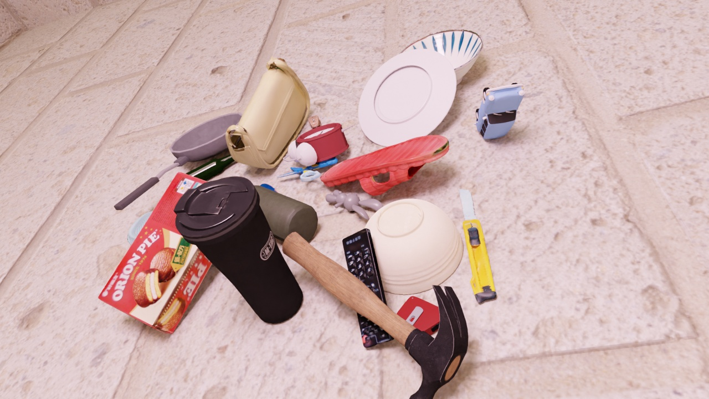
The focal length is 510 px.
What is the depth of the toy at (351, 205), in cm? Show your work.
Edge pixels: (333, 191), (378, 210)
Physical size across the line of sight ~ 8.2 cm
Size in pixels = sqrt((378 - 333)**2 + (210 - 191)**2) = 49 px
Distance = focal length * physical size / size in pixels = 510 * 8.2 / 49 = 85.3 cm
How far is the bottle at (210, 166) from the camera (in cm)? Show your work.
Edge pixels: (191, 176), (231, 156)
Physical size across the line of sight ~ 9.3 cm
Size in pixels = sqrt((231 - 191)**2 + (176 - 156)**2) = 45 px
Distance = focal length * physical size / size in pixels = 510 * 9.3 / 45 = 105.4 cm
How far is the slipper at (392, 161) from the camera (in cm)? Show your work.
Edge pixels: (324, 184), (449, 144)
Physical size across the line of sight ~ 22.0 cm
Size in pixels = sqrt((449 - 324)**2 + (184 - 144)**2) = 131 px
Distance = focal length * physical size / size in pixels = 510 * 22.0 / 131 = 85.6 cm
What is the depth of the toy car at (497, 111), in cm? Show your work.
Edge pixels: (506, 85), (488, 139)
Physical size across the line of sight ~ 9.2 cm
Size in pixels = sqrt((506 - 488)**2 + (139 - 85)**2) = 57 px
Distance = focal length * physical size / size in pixels = 510 * 9.2 / 57 = 82.3 cm
